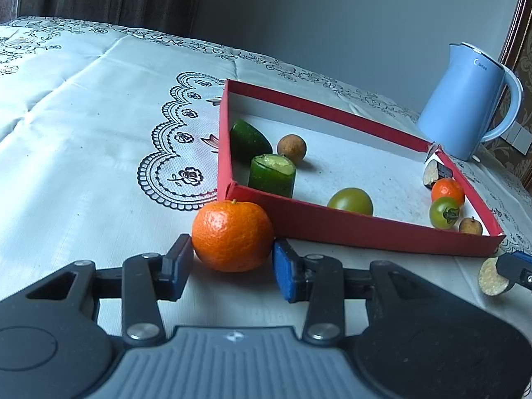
### Suppose the light blue electric kettle slid a tiny bit left within the picture. Would its on-screen distance from the orange mandarin at pixel 233,235 grow?
no

### If paper is unrolled rightward across the image from beyond both, which of the orange mandarin at pixel 233,235 or the light blue electric kettle vanishes under it second?
the light blue electric kettle

### If this photo were placed immediately to the left of another photo, would the red-walled tray at pixel 358,233 be closer to the join than to this photo's outer edge?
yes

